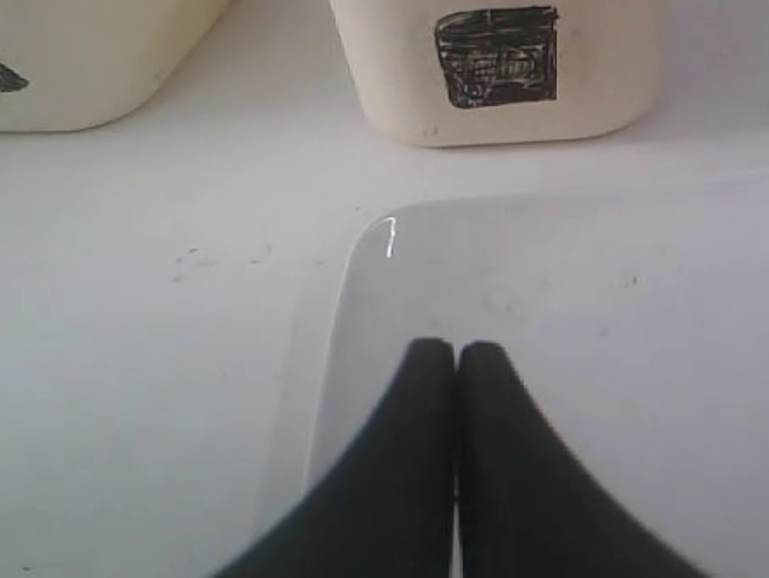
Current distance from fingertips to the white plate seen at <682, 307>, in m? 0.243 m.
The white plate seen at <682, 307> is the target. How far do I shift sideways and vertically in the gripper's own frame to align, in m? Right 0.095 m and down 0.101 m.
